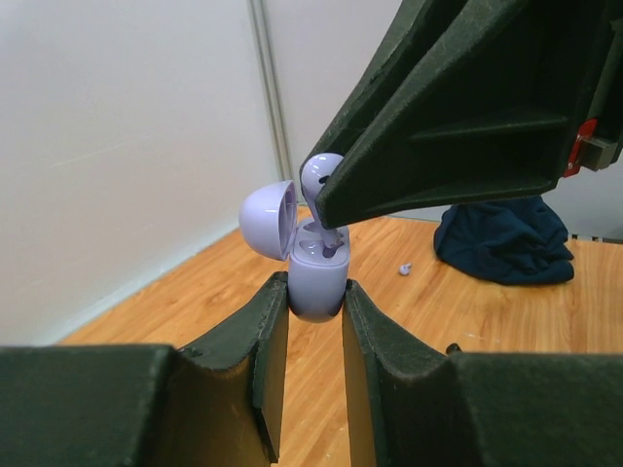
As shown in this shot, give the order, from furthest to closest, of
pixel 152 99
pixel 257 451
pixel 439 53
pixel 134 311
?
pixel 152 99
pixel 134 311
pixel 439 53
pixel 257 451

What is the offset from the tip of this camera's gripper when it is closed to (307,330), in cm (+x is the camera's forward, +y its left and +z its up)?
(36.4, 1.3, -10.7)

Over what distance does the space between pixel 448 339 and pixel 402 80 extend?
404 millimetres

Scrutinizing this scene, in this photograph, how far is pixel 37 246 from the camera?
55.2 cm

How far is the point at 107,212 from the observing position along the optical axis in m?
0.632

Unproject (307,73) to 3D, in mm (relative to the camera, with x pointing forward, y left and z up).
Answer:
(853, 23, 368)

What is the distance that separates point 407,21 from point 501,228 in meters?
0.504

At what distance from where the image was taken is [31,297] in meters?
0.555

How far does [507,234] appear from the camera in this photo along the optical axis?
21.41 inches

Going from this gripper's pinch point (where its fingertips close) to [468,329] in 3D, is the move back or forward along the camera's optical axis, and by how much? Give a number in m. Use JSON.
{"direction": "forward", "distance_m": 0.324}

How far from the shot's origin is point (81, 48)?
0.563m

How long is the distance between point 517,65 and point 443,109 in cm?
2.5

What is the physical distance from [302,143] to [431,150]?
858mm

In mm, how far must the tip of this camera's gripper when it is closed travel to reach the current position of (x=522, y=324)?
418

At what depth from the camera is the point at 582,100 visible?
0.107 metres

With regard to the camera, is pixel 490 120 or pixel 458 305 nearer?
pixel 490 120

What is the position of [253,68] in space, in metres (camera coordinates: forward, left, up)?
(0.865, 0.146, 0.385)

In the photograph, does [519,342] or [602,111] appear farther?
[519,342]

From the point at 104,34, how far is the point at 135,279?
40.8 centimetres

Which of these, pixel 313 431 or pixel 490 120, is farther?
pixel 313 431

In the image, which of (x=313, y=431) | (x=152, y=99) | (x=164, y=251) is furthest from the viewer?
(x=164, y=251)

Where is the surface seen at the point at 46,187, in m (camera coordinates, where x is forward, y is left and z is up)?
(0.551, 0.398, 0.073)

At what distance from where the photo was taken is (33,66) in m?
0.517

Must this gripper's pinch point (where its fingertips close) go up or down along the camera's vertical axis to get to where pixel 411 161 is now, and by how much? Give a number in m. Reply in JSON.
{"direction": "up", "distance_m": 0.042}

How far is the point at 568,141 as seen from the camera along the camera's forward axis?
0.379 feet

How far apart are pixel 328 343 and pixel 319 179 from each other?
0.395 m

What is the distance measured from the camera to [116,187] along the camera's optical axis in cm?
63.9
